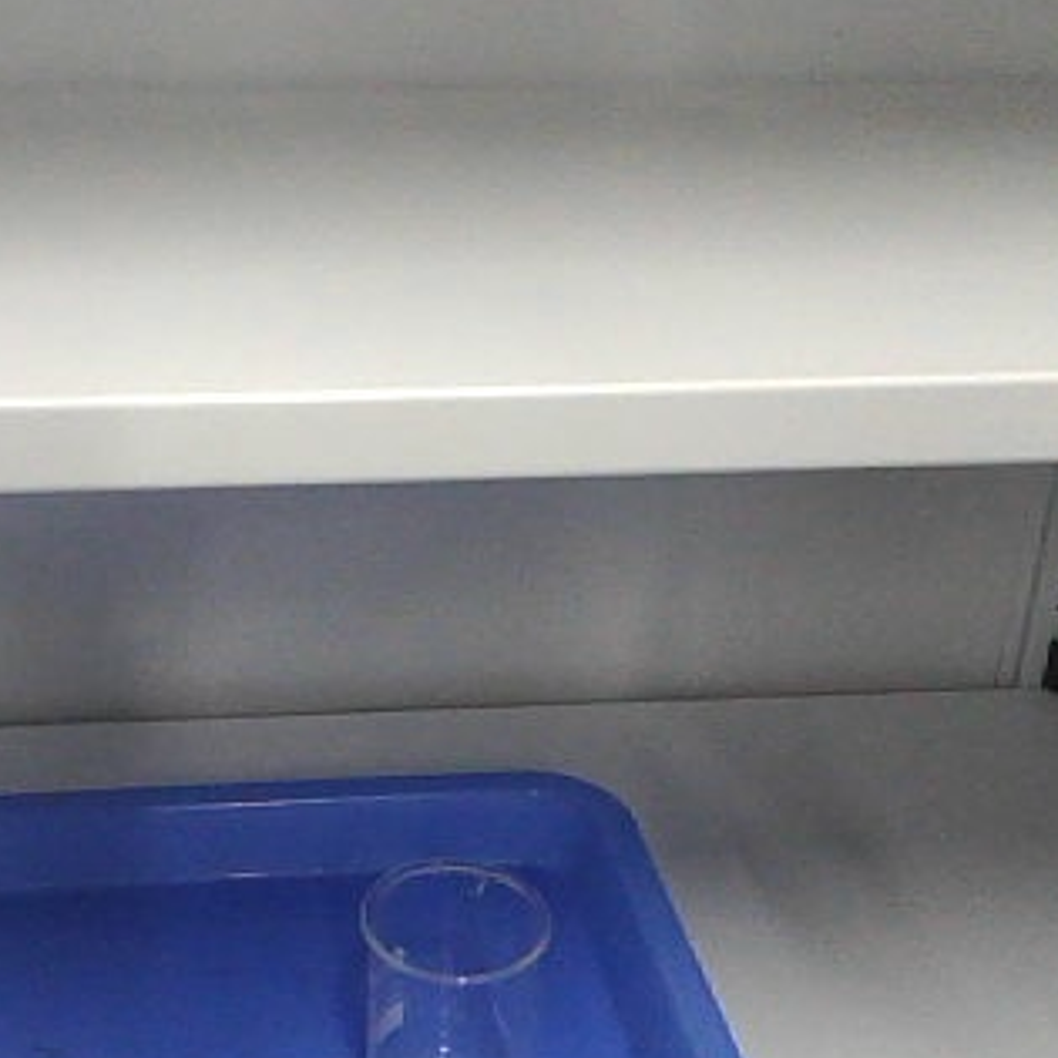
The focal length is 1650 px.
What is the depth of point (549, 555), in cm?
74.5
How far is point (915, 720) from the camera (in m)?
0.759
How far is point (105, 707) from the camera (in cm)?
76.1
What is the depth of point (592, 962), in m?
0.593
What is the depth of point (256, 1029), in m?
0.565
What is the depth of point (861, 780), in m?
0.712
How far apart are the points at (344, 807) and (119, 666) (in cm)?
16.4
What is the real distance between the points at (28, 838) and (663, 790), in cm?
26.6
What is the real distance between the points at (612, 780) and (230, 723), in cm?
17.4
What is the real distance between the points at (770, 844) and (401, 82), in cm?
34.0
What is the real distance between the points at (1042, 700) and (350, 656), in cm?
32.5
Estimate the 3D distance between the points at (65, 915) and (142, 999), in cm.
5.4
